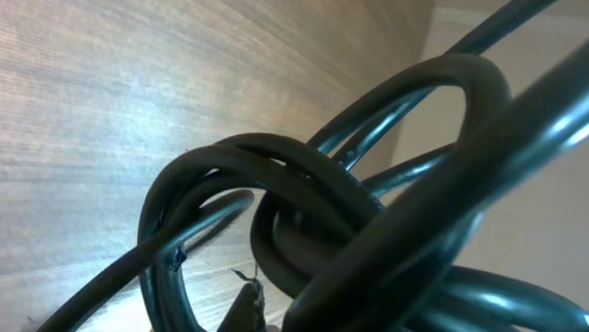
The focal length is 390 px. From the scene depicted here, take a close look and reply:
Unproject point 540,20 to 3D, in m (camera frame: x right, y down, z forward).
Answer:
(0.470, -0.276, 0.744)

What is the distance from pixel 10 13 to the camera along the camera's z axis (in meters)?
0.212

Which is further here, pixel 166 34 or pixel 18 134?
pixel 166 34

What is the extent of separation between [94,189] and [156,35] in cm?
12.6

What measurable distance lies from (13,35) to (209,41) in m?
0.154

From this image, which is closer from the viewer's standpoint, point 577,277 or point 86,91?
point 86,91

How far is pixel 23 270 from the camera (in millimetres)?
257

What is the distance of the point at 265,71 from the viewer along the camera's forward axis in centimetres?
41.7

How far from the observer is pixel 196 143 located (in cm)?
36.2

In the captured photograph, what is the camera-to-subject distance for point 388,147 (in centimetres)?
83.1

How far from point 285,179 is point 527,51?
832mm

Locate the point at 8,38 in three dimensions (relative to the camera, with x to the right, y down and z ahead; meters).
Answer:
(-0.163, -0.073, 0.215)

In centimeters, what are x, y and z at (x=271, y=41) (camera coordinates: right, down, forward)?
(-2.5, -13.2, 41.0)

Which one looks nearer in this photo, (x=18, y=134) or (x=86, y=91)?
(x=18, y=134)

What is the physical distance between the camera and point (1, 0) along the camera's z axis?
0.207m

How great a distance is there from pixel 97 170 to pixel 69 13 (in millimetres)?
109

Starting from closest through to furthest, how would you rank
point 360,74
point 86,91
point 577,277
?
point 86,91
point 360,74
point 577,277

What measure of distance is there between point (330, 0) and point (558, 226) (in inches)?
23.86

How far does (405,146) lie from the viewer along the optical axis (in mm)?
871

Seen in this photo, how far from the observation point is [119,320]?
34.1 cm

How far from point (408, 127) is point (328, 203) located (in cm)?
82.1

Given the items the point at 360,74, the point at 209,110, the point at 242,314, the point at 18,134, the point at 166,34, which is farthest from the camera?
the point at 360,74

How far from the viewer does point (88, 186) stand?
0.281 m
